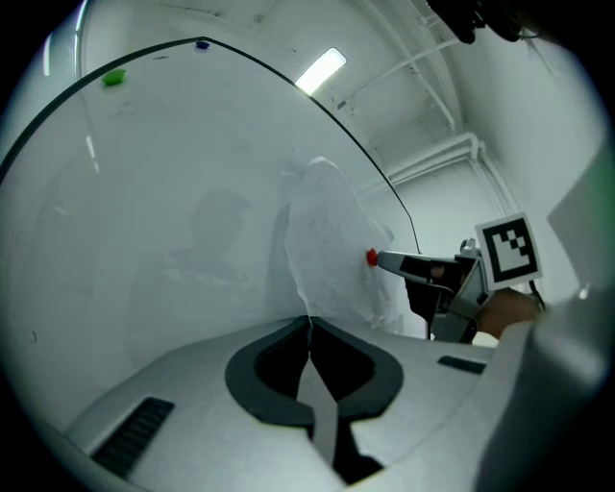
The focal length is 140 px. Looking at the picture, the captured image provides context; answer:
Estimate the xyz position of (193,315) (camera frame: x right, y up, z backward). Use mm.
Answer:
(-65, -40, -66)

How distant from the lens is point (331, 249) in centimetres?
15.9

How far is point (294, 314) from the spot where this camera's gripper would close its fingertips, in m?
0.019

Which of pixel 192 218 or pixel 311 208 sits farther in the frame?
pixel 311 208

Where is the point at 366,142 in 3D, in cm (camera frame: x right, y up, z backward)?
(100.2, 176.2, -205.7)

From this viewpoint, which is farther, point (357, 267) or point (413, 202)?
point (413, 202)

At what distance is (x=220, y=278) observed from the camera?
3.26 inches

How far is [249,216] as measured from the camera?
4.19 inches

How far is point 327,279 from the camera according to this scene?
0.148 m

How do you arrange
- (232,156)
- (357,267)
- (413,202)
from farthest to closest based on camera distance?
(413,202)
(357,267)
(232,156)

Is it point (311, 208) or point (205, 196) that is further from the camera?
point (311, 208)

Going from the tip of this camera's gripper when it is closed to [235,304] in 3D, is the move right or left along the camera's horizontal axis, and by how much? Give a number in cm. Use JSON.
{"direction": "left", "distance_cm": 5.4}

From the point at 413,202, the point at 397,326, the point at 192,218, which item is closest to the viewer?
the point at 192,218

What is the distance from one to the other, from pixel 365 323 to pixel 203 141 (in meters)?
0.264

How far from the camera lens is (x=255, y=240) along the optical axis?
0.346 feet

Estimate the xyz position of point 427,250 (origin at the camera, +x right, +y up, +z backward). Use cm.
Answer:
(148.9, -5.0, -150.9)

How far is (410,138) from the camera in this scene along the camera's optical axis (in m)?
1.770

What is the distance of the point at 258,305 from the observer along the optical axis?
0.311ft

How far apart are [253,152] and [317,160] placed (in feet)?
0.325

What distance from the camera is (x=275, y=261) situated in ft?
0.369

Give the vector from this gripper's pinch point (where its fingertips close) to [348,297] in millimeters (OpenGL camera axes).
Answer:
(39, -6, -50)

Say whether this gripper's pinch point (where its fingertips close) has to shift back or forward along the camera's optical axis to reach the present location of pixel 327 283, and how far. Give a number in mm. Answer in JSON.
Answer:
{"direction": "forward", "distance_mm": 37}

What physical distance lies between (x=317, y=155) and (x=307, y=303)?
208 millimetres

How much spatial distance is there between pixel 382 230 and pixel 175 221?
34.8cm

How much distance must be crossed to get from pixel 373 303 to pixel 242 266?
7.40 inches

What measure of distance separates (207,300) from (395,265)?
19.5 centimetres

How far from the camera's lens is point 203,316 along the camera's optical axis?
70mm
